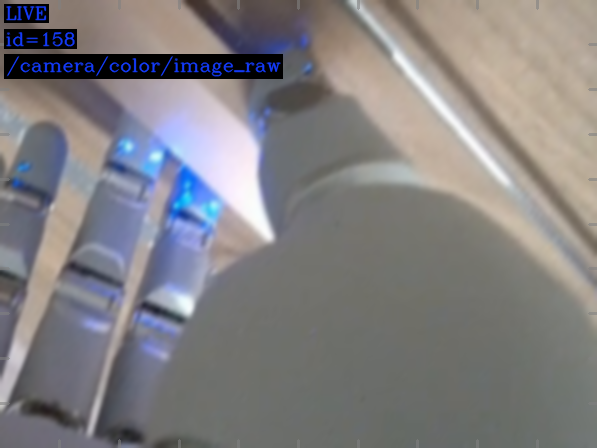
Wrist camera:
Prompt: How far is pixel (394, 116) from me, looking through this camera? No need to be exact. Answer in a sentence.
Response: It's roughly 121 mm from the lens.

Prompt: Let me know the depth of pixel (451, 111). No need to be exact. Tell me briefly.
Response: Approximately 117 mm.

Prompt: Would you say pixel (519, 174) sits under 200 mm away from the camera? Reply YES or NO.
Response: YES

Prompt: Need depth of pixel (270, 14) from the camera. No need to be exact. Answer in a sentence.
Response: The camera is 112 mm from pixel (270, 14).

